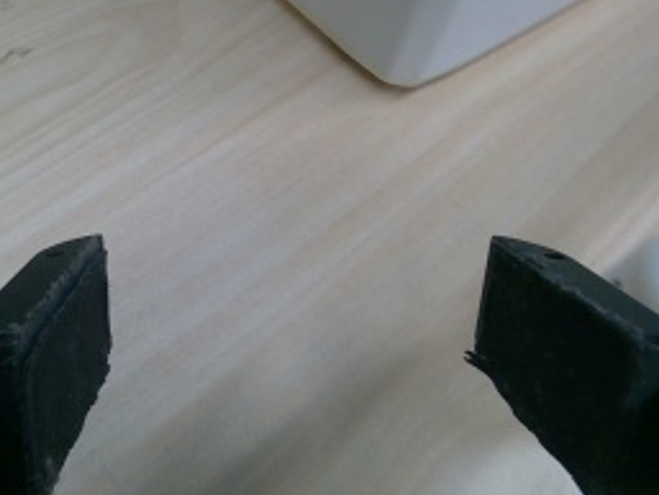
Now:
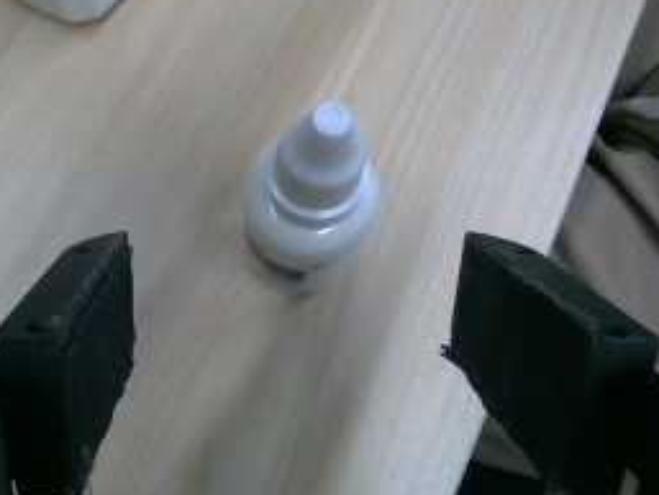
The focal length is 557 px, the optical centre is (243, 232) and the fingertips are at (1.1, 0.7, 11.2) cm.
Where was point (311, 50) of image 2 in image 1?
[610, 186]
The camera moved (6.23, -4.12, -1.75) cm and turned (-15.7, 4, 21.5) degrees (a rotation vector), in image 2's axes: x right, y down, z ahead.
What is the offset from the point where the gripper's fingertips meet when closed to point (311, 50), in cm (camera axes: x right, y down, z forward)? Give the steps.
Match in image 1: (610, 186)
Lens distortion: small
Corrected for the turn = (610, 186) rotated by (15.7, -4, -21.5) degrees = (516, -102)
Parallax in x = 516 - 311 = 205 px
Pixels from centre = 516 - 243 = 273 px
Depth = (focal length × move right - pixels from centre × move ahead) / parallax = (557 × 6.23 - 273 × (-1.75)) / 205 = (3470.11 - (-477.75)) / 205 = 3947.86 / 205 = 19.3 cm
Right of the camera = (x - centre x) × depth / focal length = (311 - 243) × 19.3 / 557 = 2.4 cm
Down from the camera = (y - centre y) × depth / focal length = (50 - 232) × 19.3 / 557 = -6.3 cm
Offset = (right, down, depth) - fingertips = (2.4, -6.3, 19.3) - (1.1, 0.7, 11.2) = (1.3, -7.0, 8.1) cm
Would the fingertips close on that exact spot? no
